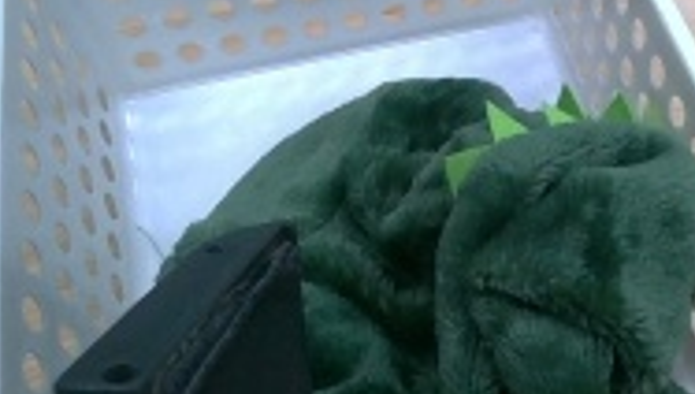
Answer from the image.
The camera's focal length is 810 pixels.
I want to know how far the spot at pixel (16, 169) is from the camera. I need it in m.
Roughly 0.204 m.
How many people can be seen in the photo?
None
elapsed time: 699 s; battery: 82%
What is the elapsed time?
The elapsed time is 699 seconds.
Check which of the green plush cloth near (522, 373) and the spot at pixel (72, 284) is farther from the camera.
The spot at pixel (72, 284).
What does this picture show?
A fuzzy dark green plush item with light green spikes lies in a white basket with holes, with a black gripper part in front.
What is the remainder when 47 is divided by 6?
The remainder is 5.
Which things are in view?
A white basket with holes, a dark green plush item with light green spikes, and a black gripper part.
